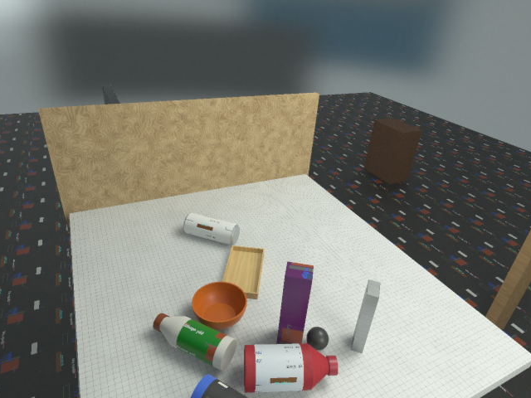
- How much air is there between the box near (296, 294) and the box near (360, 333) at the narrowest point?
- 9.0cm.
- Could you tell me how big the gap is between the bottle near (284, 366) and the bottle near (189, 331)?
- 2.0cm.
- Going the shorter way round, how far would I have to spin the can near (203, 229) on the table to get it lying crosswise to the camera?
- 19 deg.
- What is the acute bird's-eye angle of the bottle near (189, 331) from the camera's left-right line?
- 26 deg.
